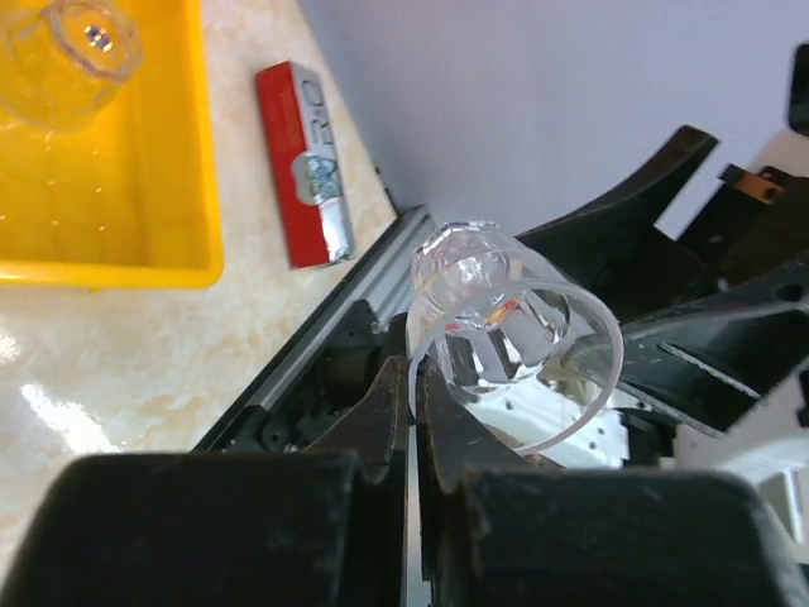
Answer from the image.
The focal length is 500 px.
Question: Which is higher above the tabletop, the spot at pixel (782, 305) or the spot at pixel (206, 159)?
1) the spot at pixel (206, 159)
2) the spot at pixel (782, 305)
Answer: 2)

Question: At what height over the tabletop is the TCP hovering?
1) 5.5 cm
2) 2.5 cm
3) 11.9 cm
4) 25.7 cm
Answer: 4)

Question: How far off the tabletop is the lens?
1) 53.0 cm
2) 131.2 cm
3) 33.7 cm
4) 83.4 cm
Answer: 3)

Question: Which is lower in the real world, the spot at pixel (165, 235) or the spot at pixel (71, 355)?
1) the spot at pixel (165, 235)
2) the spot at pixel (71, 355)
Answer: 2)

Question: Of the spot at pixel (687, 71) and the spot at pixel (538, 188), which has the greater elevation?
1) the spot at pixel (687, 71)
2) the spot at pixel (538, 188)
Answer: 1)

